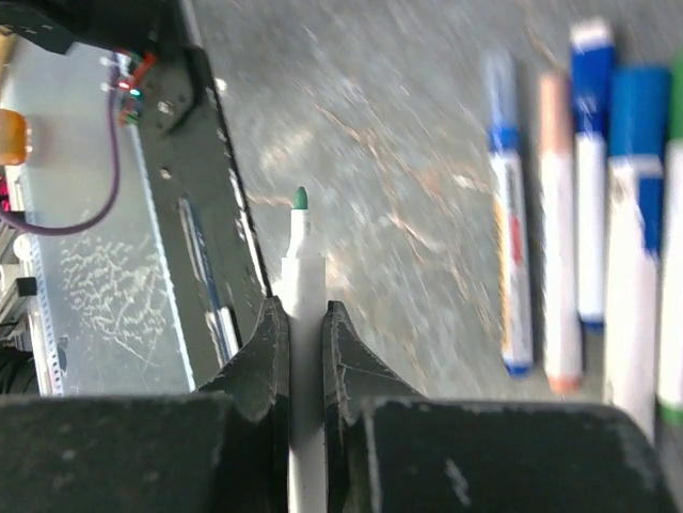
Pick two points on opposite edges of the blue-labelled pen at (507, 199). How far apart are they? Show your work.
True span: about 14.0 cm
Edges: (498, 50), (519, 376)
Span in the image = sqrt((519 - 498)^2 + (376 - 50)^2) = 327 px
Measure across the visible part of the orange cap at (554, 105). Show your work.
True span: about 3.0 cm
Edges: (554, 73), (556, 152)
Span in the image = sqrt((556 - 554)^2 + (152 - 73)^2) = 79 px
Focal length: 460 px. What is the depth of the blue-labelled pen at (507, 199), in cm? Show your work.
Depth = focal length * true span / span in the image = 460 * 14.0 / 327 = 19.7 cm
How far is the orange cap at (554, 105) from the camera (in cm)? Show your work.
Depth = focal length * true span / span in the image = 460 * 3.0 / 79 = 17.5 cm
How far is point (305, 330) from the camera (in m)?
0.113
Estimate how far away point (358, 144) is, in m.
0.255
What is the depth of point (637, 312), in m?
0.159
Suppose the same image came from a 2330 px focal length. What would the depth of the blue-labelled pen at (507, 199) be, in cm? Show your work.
Depth = focal length * true span / span in the image = 2330 * 14.0 / 327 = 99.8 cm
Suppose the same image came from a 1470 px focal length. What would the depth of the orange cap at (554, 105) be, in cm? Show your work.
Depth = focal length * true span / span in the image = 1470 * 3.0 / 79 = 55.8 cm
